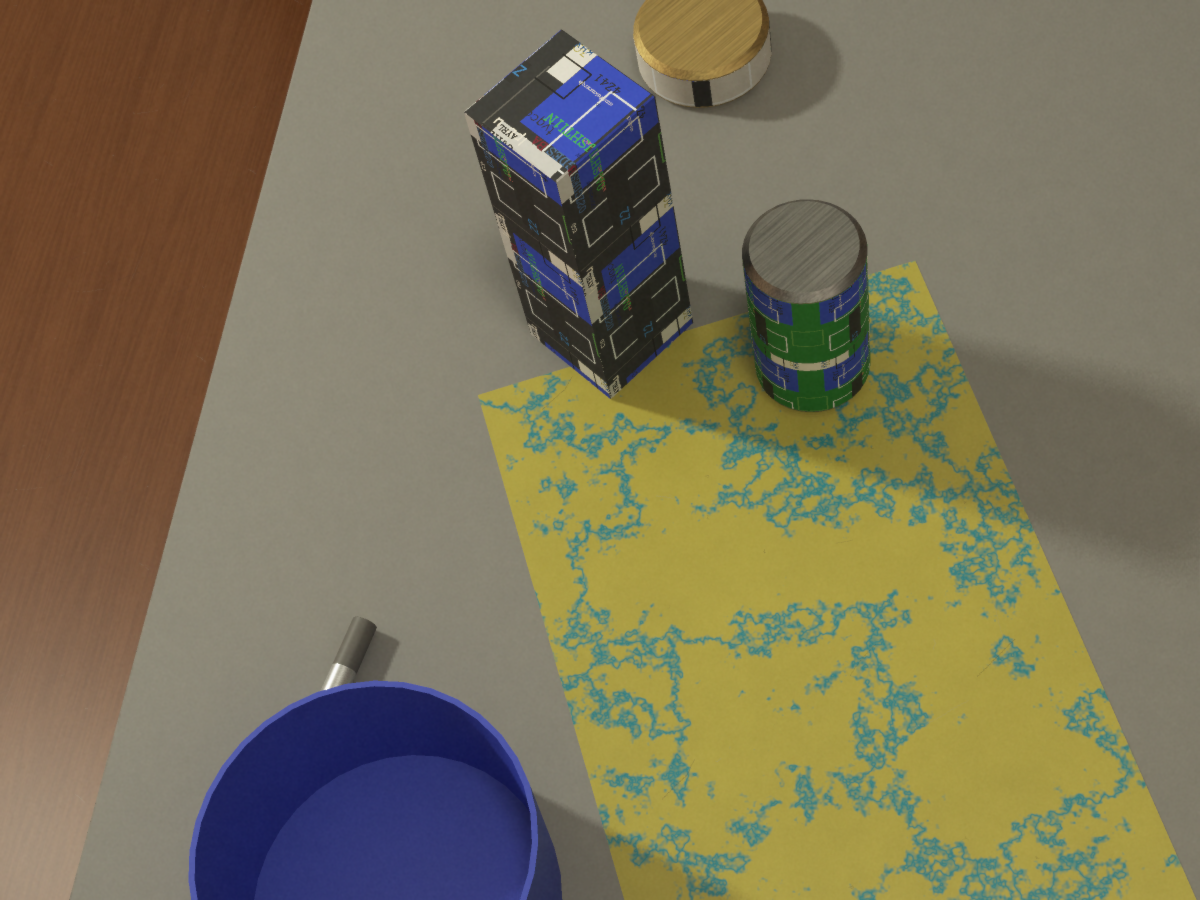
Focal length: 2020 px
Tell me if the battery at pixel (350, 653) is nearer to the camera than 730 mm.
No
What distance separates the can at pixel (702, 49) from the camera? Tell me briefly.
Roughly 1247 mm.
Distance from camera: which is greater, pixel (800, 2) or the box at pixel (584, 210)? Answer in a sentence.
Pixel (800, 2) is the more distant one.
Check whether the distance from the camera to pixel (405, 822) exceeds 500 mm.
Yes
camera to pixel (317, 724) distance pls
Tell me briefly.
Close to 1026 mm.
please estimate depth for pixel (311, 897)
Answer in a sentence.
That's 1050 mm.
